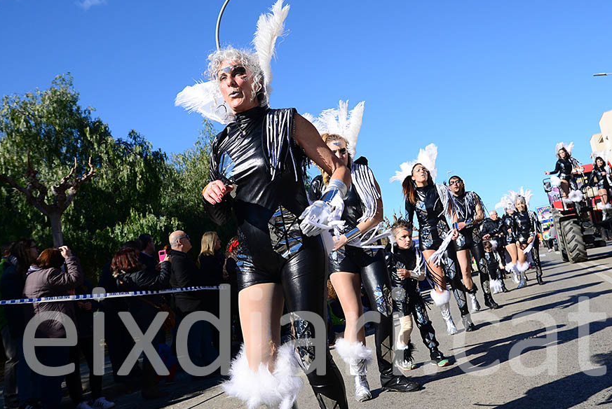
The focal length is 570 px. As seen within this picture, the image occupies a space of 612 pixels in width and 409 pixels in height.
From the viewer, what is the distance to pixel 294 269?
2.74 metres

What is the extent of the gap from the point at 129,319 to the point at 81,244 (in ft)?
58.9

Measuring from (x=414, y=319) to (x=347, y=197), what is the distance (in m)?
1.62

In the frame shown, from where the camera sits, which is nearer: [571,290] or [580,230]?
[571,290]

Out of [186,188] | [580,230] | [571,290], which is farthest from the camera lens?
[186,188]

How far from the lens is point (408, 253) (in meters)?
6.17

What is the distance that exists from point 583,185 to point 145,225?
54.4 feet

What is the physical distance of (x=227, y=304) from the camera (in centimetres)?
837

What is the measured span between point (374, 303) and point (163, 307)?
3.39 m

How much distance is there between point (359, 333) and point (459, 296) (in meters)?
3.55

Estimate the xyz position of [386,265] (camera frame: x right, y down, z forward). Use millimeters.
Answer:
(656, 493, 4612)

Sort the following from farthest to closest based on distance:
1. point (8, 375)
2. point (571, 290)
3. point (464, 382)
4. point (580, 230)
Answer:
point (580, 230), point (571, 290), point (8, 375), point (464, 382)

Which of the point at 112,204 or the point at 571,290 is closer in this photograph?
the point at 571,290

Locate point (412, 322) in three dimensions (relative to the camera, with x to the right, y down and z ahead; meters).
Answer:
(1.05, 1.17, 5.60)

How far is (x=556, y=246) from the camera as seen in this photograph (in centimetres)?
2576

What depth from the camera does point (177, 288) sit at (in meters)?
7.56

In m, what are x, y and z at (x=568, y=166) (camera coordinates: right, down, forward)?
(7.12, -1.04, 15.40)

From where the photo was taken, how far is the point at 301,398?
4.95m

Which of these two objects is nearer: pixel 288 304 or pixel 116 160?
pixel 288 304

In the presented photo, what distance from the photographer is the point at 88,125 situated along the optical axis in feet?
92.8

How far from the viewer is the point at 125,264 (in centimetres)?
679

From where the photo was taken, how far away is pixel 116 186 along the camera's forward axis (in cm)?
2576

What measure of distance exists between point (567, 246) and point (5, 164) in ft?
73.4
